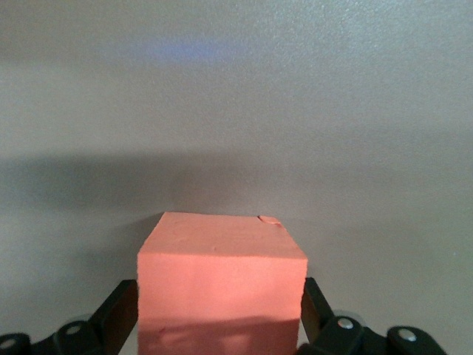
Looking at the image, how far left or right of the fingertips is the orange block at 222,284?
Right: 4 millimeters.

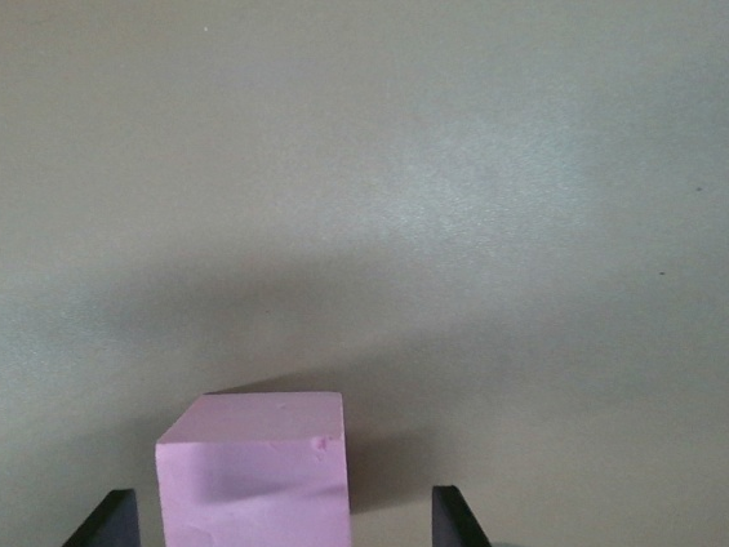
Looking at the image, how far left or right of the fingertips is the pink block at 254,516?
Left: 11 millimeters.

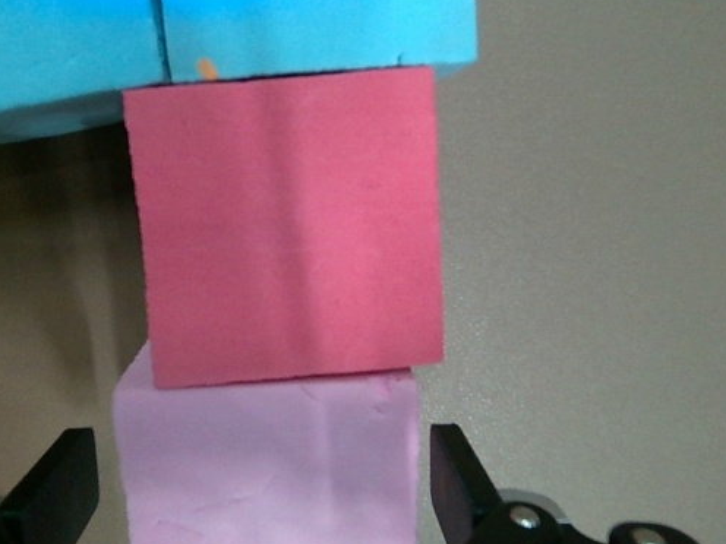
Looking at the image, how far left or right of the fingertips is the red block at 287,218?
Right: 8 millimeters.

